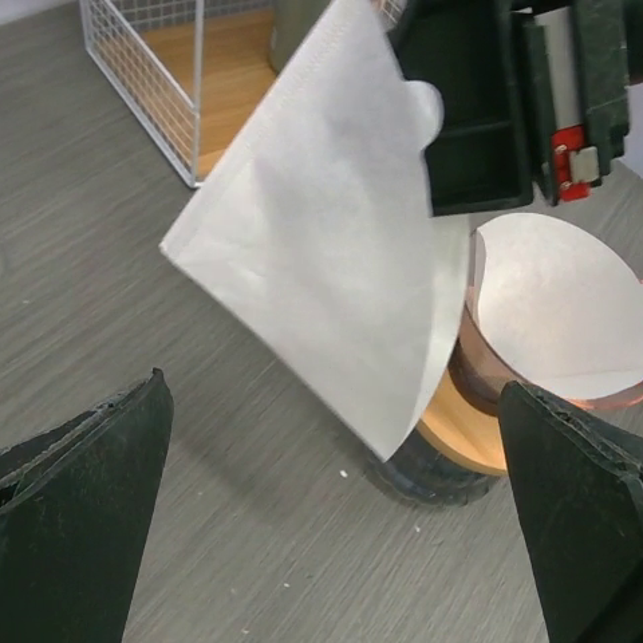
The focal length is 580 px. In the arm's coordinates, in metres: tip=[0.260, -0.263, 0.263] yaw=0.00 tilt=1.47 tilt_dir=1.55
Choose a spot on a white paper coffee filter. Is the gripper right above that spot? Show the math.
White paper coffee filter: pixel (561, 295)
Where the gripper would land: (250, 577)
Error right in the image: about 0.126 m
Error up in the image: about 0.103 m
Image right, in the arm's axes = (cos(yaw), sin(yaw)) = (cos(0.00), sin(0.00)) = (1.000, 0.000)
Image up, in the arm's axes = (-sin(yaw), cos(yaw)) = (0.000, 1.000)
Move = error right * image right + error up * image up = 0.126 * (1.000, 0.000) + 0.103 * (0.000, 1.000) = (0.126, 0.103) m
Goal = tip + move = (0.260, -0.263) + (0.126, 0.103) = (0.386, -0.160) m
Length of the move = sqrt(0.126^2 + 0.103^2) = 0.163 m
Lined up (within 0.02 m)? 0.163 >= 0.02, so no
